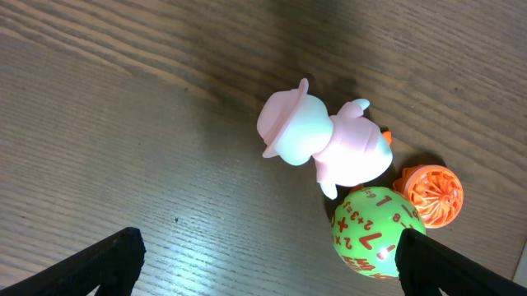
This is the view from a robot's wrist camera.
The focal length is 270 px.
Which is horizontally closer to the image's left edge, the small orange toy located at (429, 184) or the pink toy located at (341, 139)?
the pink toy
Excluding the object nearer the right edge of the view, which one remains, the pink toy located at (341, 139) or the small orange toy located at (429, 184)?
the pink toy
